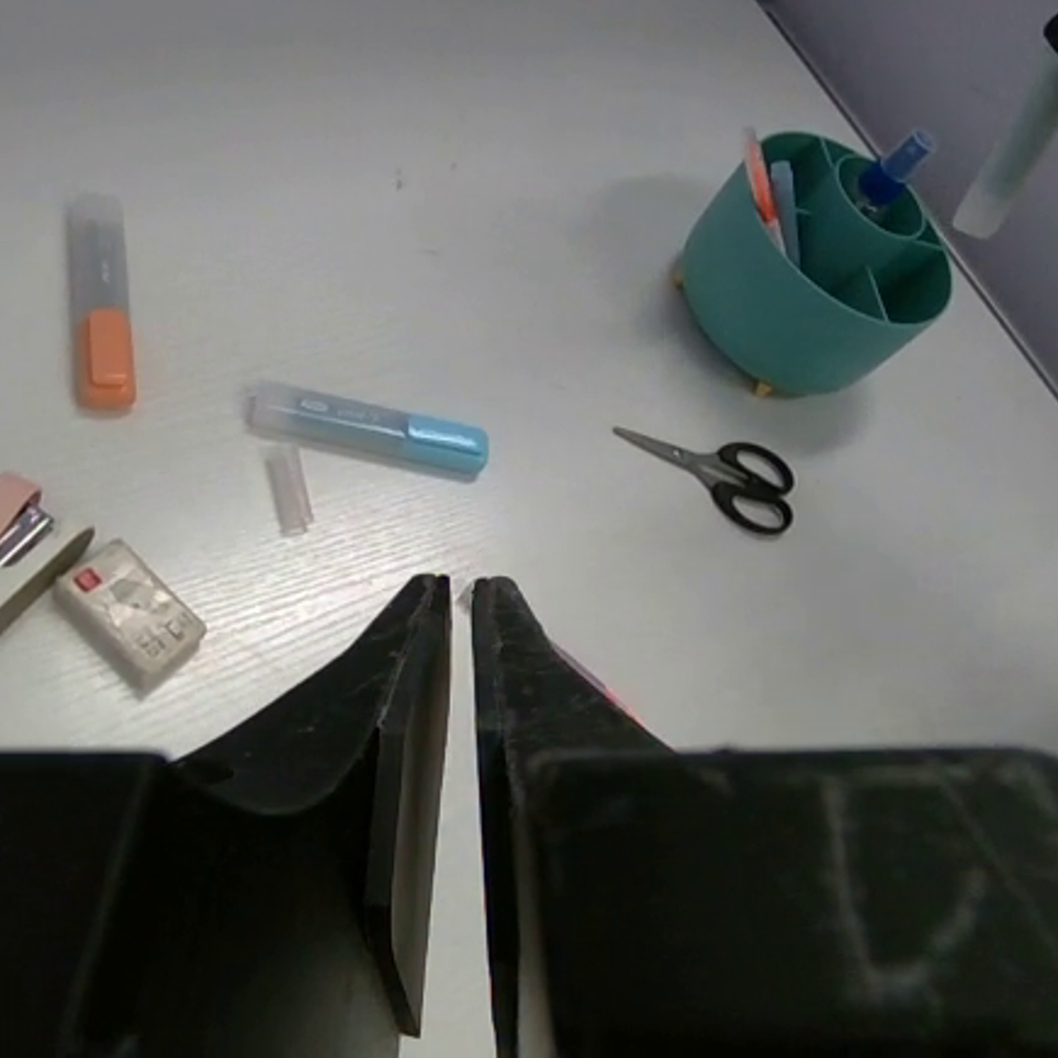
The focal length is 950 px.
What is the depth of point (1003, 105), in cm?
76.8
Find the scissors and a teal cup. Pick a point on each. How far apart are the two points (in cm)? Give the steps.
Scissors: pixel (745, 492), depth ≈ 55.1 cm
Teal cup: pixel (811, 327), depth ≈ 53.4 cm
Offset across the image ≈ 9.9 cm
Depth offset = 55.1 − 53.4 = 1.7 cm
Straight-line distance = √(offset across the image² + depth offset²) = √(9.9² + 1.7²) = 10.0 cm
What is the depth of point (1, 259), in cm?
43.8
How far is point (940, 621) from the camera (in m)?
0.566
